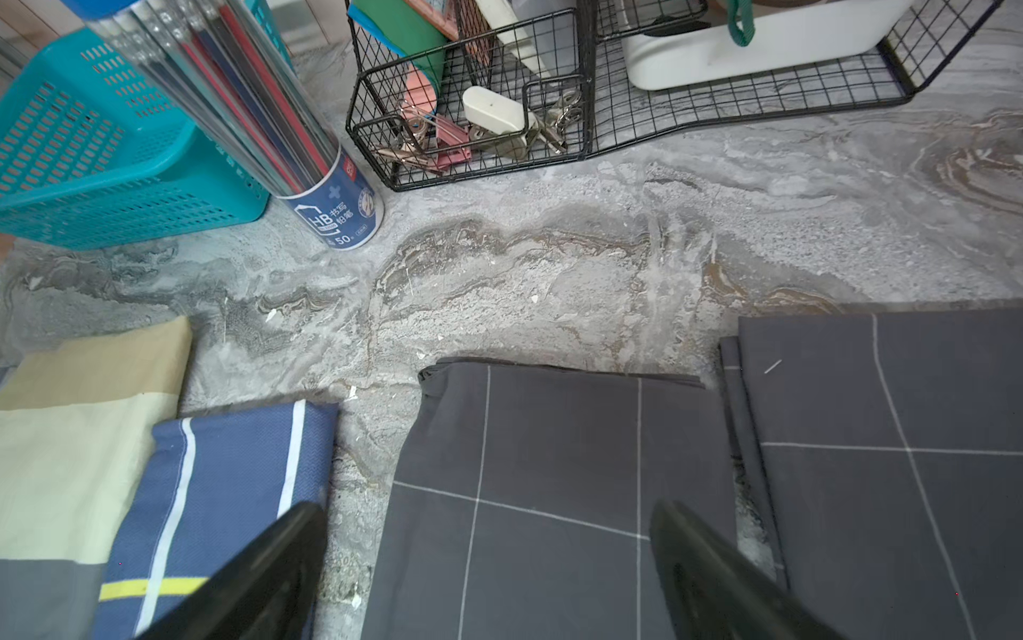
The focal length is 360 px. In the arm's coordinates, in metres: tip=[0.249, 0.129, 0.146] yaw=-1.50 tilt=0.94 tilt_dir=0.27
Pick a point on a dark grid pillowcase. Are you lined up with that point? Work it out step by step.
Dark grid pillowcase: pixel (553, 444)
Spot straight below the gripper: (557, 512)
Error right in the picture ≈ 0.000 m
Error up in the picture ≈ 0.033 m
Picture right, in the arm's axes = (cos(yaw), sin(yaw)) = (cos(-1.50), sin(-1.50)) = (0.071, -0.997)
Picture up, in the arm's axes = (-sin(yaw), cos(yaw)) = (0.997, 0.071)
Move = error right × picture right + error up × picture up = 0.000 × (0.071, -0.997) + 0.033 × (0.997, 0.071) = (0.033, 0.002) m
New position = tip + move = (0.249, 0.129) + (0.033, 0.002) = (0.282, 0.131) m
Distance to move = √(0.033² + 0.002²) = 0.033 m
Lined up (within 0.02 m)? 0.033 ≥ 0.02, so no
